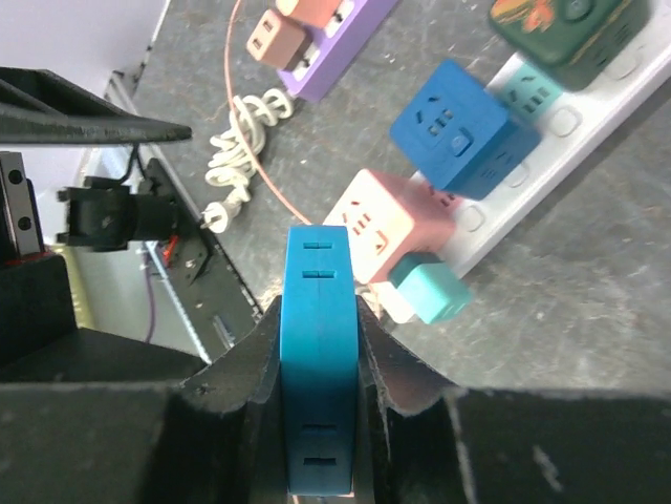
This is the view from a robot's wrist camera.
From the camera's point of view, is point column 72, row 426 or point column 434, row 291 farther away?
point column 434, row 291
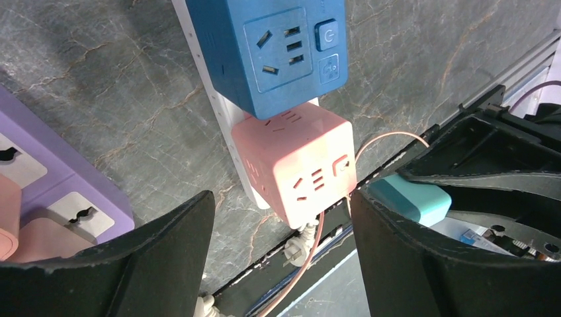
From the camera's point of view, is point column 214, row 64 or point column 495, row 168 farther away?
point column 495, row 168
